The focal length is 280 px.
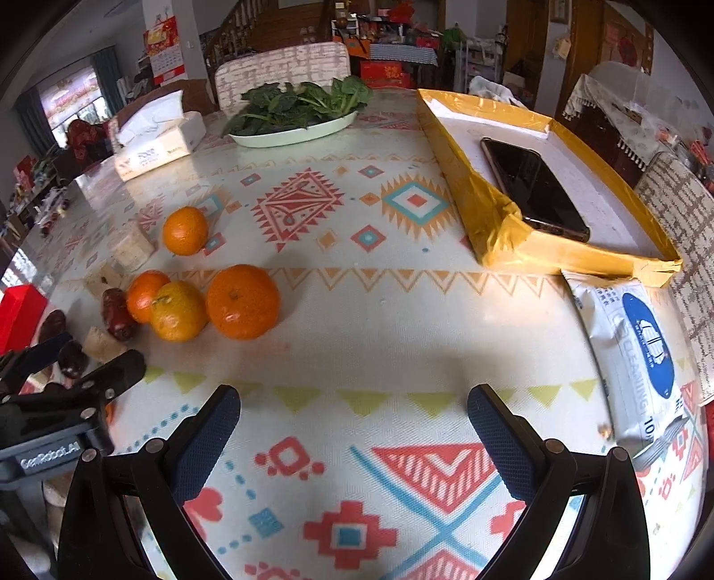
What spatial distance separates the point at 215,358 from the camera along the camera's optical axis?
13.1 centimetres

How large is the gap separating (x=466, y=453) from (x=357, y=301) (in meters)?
0.09

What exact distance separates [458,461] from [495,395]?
3.4 centimetres

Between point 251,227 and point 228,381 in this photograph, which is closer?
point 228,381

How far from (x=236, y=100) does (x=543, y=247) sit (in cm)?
90.2

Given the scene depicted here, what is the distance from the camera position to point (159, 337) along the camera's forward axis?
13.9 cm

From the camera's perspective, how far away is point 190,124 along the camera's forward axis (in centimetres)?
28.8

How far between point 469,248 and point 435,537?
16.4 centimetres

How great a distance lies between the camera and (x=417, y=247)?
166 millimetres

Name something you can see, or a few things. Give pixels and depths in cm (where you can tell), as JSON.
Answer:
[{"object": "tissue box", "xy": [152, 143], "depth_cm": 26.2}, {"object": "yellow-rimmed tray", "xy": [496, 210], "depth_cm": 12.6}, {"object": "wipes pack", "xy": [634, 353]}, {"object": "phone", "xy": [533, 188], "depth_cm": 18.6}]

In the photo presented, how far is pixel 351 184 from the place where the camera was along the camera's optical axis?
0.21m

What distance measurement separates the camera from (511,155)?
0.22 meters

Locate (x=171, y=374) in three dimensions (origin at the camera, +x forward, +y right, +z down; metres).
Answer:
(0.126, -0.101, 0.037)

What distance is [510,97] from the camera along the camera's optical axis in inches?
11.92

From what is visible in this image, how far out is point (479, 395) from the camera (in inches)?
3.89

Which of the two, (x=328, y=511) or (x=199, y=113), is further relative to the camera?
(x=199, y=113)

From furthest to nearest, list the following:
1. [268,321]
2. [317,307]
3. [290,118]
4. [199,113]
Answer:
[199,113]
[290,118]
[317,307]
[268,321]

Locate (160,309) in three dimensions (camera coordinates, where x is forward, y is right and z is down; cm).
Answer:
(11.5, -9.8, 0.1)
